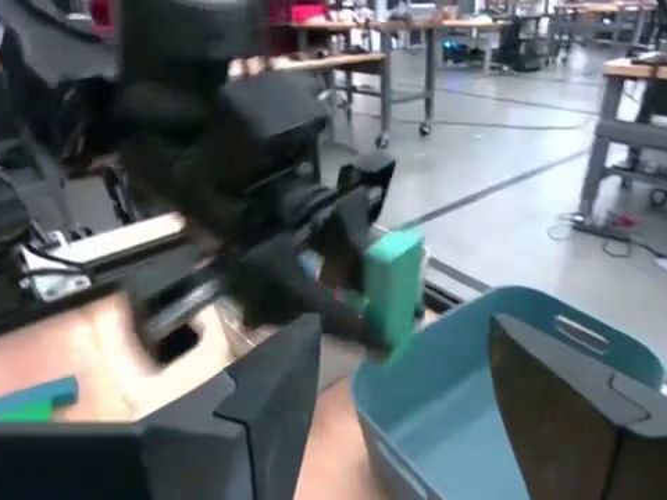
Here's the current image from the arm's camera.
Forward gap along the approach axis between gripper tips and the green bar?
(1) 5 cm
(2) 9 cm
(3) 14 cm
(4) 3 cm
(2) 9 cm
